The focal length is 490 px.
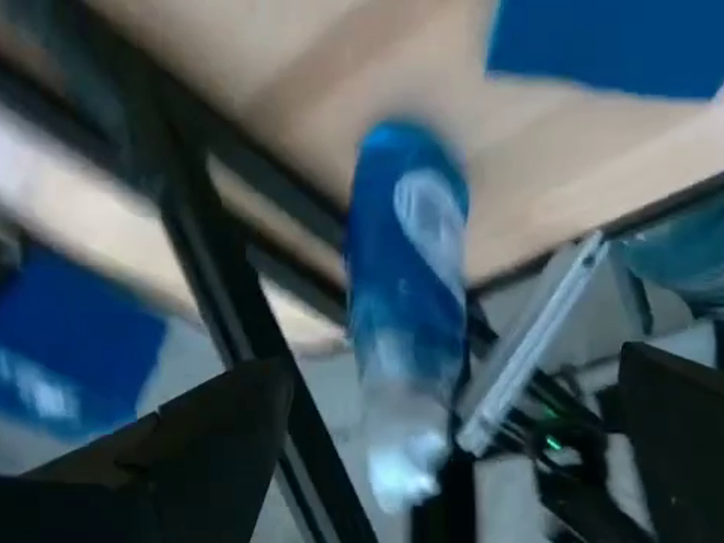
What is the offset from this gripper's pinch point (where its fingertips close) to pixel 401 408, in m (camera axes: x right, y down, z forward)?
(-0.004, 0.033, 0.083)

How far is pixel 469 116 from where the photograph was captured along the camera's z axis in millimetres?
247

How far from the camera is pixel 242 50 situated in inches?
9.28

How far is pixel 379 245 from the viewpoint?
0.222 m

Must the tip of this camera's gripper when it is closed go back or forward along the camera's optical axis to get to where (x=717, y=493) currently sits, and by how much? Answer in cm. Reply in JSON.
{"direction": "back", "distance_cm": 3.6}

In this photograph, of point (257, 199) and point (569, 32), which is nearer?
point (569, 32)

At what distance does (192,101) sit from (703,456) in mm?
257

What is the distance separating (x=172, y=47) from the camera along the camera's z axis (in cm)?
23.9

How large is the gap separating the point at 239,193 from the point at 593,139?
19.7 cm

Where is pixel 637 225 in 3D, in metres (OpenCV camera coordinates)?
(0.169, -0.028, 0.285)

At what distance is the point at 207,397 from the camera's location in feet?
0.271

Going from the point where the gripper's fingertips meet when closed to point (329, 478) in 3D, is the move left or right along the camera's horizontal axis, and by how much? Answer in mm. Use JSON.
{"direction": "left", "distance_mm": 35}

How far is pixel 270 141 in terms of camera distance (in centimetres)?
27.6

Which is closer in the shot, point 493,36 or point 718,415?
point 718,415

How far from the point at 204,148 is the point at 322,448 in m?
0.158

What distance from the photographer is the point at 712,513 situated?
0.074 metres

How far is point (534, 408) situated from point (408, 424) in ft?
1.012

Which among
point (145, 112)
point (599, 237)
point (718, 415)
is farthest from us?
point (599, 237)

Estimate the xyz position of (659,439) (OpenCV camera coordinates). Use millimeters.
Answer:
(56, 32, 87)

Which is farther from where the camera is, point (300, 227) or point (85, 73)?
point (300, 227)

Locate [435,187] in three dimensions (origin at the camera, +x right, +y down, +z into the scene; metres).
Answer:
(0.037, -0.041, 0.240)

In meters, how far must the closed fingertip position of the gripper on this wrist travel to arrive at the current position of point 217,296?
0.151

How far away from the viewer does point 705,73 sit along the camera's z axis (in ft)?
0.687

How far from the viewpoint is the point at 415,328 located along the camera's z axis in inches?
8.08

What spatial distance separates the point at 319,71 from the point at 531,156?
12.0cm

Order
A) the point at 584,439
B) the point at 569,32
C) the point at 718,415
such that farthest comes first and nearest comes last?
1. the point at 584,439
2. the point at 569,32
3. the point at 718,415

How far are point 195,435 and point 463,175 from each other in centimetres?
23.0
